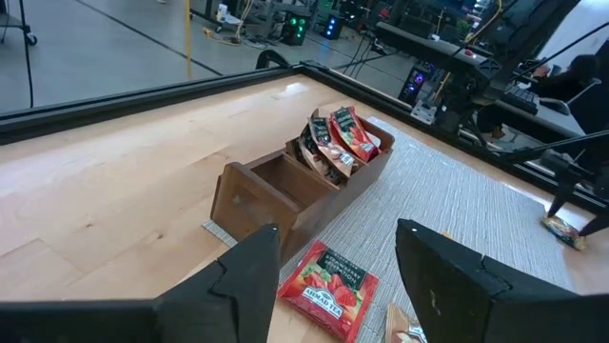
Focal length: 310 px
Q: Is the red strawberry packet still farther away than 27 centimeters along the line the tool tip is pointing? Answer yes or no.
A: No
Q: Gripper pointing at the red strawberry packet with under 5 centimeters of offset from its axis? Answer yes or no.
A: No
